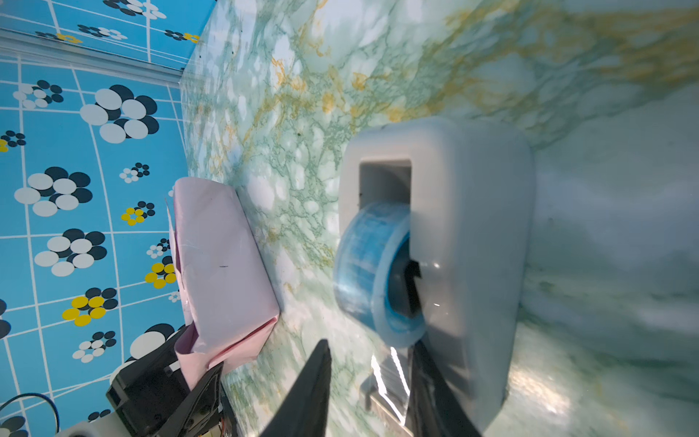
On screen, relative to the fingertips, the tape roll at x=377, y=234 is higher.
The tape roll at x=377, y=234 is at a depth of 3 inches.
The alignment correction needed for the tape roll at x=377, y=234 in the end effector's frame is 0 inches right and 2 inches up.
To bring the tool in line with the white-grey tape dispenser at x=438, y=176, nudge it right.
